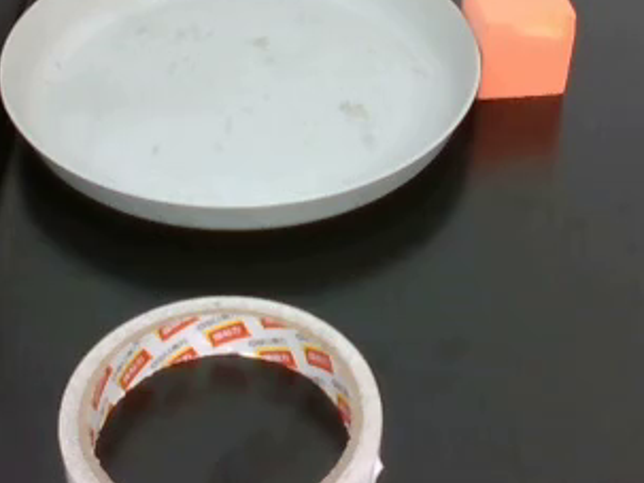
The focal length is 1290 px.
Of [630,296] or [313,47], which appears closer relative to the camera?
[630,296]

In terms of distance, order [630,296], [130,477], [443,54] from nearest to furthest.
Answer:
[130,477], [630,296], [443,54]

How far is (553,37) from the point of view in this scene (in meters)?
0.511

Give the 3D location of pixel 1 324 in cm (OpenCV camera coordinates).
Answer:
(-10.6, 2.8, 42.4)

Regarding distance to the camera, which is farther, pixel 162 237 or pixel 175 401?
pixel 162 237

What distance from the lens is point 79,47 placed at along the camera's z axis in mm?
536

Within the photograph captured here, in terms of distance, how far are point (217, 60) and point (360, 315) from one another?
15.4 centimetres

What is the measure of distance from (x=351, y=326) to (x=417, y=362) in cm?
2.6

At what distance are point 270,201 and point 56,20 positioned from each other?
0.150 m

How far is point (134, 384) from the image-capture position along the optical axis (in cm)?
39.8

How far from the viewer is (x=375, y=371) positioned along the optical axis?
0.414 m

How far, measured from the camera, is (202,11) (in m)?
0.563

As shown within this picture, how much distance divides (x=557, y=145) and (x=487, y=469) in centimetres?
16.6

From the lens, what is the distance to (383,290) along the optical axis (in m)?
0.442

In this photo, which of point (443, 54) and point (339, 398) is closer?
point (339, 398)

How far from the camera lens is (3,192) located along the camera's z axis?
475 mm

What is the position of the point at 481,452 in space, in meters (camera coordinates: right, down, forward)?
(0.048, 0.063, 0.390)

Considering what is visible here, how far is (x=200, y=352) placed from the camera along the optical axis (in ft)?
1.339

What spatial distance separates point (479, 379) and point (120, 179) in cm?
15.5

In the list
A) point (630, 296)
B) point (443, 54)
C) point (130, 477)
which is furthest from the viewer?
point (443, 54)

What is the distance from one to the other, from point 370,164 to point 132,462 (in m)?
0.161

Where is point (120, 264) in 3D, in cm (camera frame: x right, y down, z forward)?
(-7.1, 0.8, 44.8)

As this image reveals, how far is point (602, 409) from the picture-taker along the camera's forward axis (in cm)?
40.5
